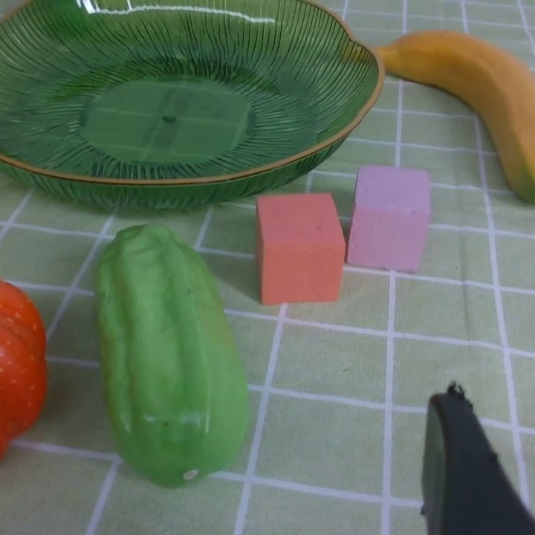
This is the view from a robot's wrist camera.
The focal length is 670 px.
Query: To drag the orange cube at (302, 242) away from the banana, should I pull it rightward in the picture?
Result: no
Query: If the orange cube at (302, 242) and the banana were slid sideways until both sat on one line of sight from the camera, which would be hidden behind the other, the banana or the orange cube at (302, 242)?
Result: the banana
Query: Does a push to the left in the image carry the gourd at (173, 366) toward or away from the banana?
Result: away from
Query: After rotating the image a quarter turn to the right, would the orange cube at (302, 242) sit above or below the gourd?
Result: below
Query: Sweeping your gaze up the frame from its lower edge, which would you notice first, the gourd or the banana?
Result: the gourd
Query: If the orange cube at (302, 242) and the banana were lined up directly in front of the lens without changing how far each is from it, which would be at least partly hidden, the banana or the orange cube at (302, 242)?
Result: the banana
